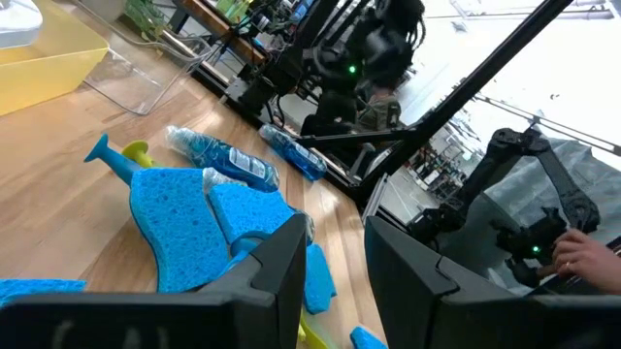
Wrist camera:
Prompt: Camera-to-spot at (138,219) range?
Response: about 24.0 centimeters

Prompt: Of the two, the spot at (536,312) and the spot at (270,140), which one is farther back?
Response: the spot at (270,140)

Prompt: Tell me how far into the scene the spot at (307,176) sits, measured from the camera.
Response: about 77.4 centimeters

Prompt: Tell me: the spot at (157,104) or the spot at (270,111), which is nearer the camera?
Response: the spot at (157,104)

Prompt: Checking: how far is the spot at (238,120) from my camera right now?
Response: about 75.6 centimeters

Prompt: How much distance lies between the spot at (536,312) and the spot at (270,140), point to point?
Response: about 74.3 centimeters

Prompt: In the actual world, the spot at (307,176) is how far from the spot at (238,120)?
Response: about 21.5 centimeters

